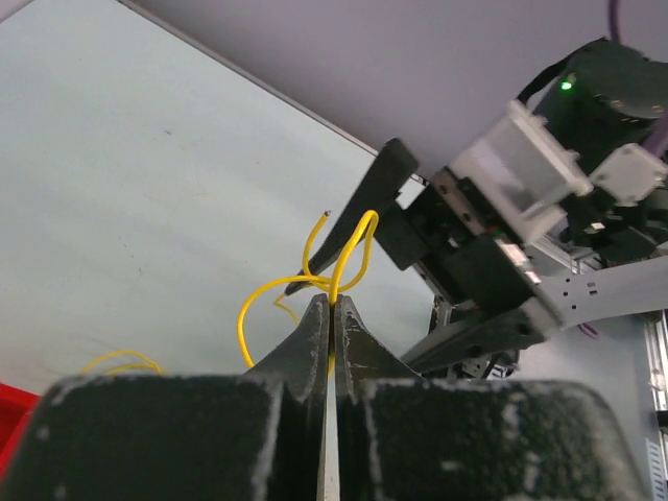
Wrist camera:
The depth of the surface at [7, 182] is 448mm.
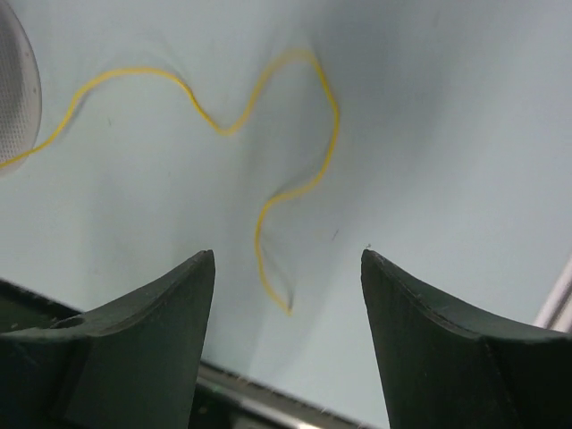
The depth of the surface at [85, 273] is 365mm.
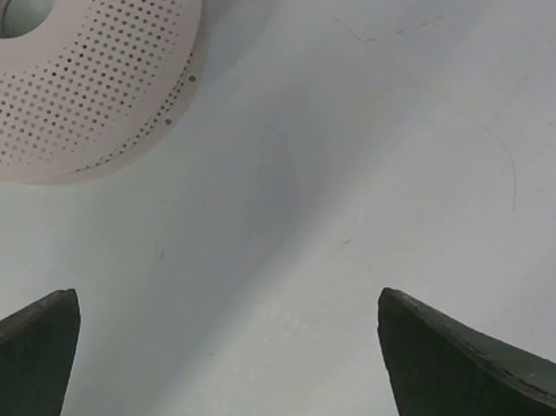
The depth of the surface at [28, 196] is 316mm.
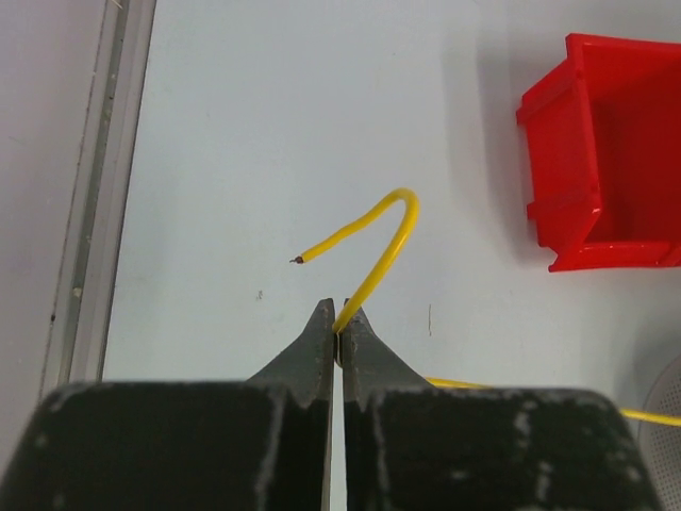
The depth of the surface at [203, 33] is 336mm.
